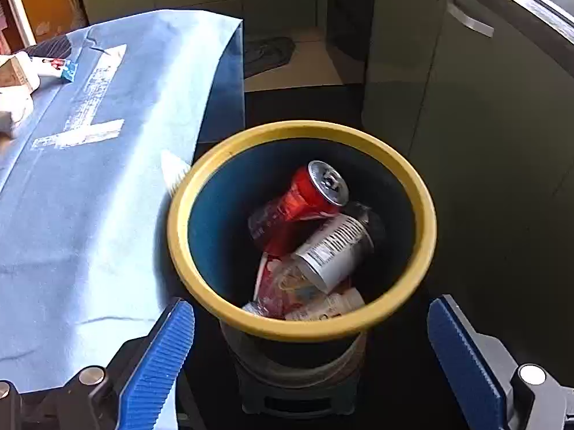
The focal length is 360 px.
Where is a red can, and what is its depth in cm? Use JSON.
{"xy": [317, 193], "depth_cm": 34.3}
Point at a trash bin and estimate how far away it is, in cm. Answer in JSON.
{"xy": [250, 169], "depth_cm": 37.9}
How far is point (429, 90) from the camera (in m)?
0.704
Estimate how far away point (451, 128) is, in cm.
64.3
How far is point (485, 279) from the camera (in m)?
0.582
